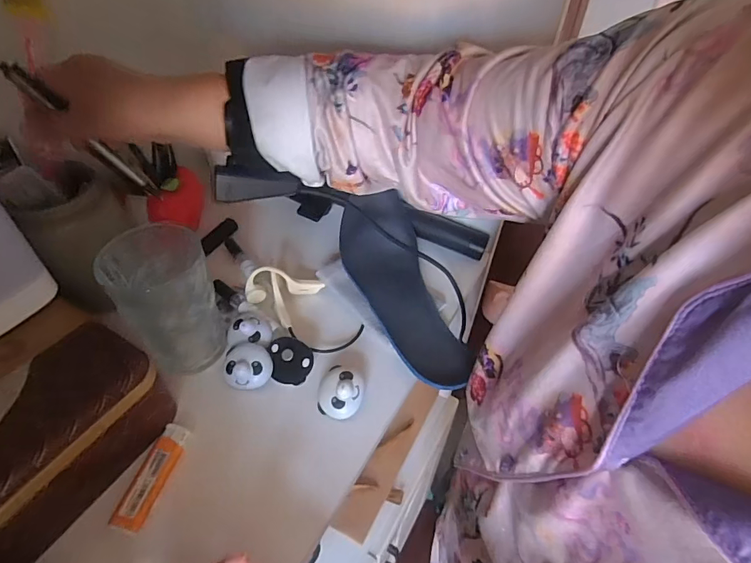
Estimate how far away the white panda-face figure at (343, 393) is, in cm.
39.1
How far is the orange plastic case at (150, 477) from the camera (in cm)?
34.1
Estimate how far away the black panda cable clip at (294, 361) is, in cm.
40.5
